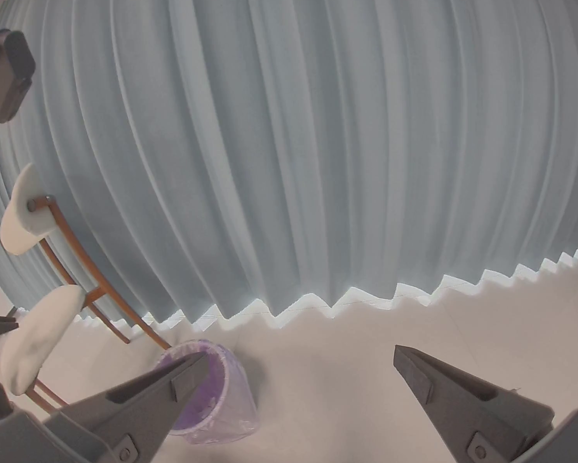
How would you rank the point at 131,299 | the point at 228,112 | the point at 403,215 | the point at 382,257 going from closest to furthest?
the point at 228,112 < the point at 403,215 < the point at 382,257 < the point at 131,299

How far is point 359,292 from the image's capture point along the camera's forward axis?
762 millimetres

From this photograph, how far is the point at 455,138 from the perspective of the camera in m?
0.41

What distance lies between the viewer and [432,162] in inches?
18.36

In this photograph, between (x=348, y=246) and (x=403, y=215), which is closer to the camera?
(x=403, y=215)

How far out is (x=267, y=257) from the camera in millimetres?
624

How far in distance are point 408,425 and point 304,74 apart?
2.836 ft

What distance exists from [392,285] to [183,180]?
29.58 inches

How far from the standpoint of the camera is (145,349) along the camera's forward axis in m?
0.70

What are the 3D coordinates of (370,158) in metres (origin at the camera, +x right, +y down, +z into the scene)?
(0.210, -0.197, 0.495)

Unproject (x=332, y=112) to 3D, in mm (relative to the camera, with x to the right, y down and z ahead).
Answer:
(100, -287, 447)

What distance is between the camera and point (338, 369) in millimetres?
508

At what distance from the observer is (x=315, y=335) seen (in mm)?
638

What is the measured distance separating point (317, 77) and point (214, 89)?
228 mm

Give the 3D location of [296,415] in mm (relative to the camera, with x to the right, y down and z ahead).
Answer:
(11, 491, 410)

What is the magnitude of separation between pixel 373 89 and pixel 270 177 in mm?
342

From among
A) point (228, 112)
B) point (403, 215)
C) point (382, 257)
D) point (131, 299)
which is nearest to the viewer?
point (228, 112)

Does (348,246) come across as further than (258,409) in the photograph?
Yes

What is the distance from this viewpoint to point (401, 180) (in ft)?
1.54

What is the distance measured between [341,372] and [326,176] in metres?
0.56

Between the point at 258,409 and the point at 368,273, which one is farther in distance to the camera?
the point at 368,273

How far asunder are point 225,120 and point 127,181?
374mm

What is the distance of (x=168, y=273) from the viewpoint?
681 mm
